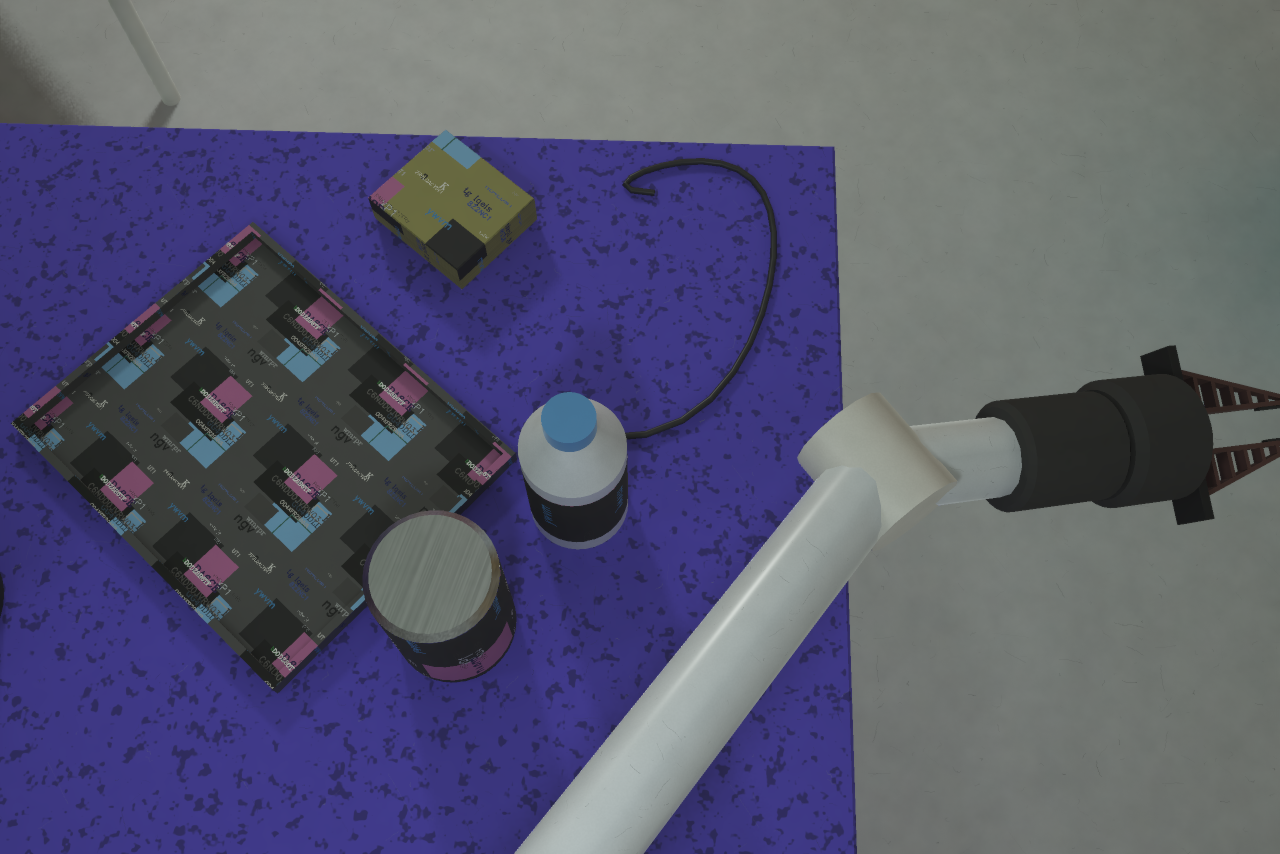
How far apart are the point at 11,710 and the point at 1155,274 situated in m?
1.634

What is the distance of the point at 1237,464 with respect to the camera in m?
0.702

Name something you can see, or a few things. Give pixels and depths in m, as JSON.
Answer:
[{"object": "bottle", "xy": [575, 470], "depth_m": 0.707}, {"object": "can", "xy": [441, 595], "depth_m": 0.681}]

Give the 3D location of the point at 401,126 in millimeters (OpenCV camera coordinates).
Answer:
(-368, -463, 1977)

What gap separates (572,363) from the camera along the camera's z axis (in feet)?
2.808

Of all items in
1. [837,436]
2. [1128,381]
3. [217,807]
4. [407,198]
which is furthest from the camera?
[407,198]

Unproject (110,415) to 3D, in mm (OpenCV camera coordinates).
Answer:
(-346, -8, 837)

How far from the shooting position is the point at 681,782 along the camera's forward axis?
525 mm

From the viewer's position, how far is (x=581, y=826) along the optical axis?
0.503 meters

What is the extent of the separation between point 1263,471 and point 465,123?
4.143 feet

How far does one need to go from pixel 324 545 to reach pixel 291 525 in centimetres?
2.6

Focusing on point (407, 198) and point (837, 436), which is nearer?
point (837, 436)

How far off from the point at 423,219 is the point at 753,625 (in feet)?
1.417

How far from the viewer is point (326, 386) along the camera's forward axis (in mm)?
846

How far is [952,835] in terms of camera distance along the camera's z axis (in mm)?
1573

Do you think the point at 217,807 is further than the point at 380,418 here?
No

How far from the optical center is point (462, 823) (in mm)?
742

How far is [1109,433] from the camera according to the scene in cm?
64.1
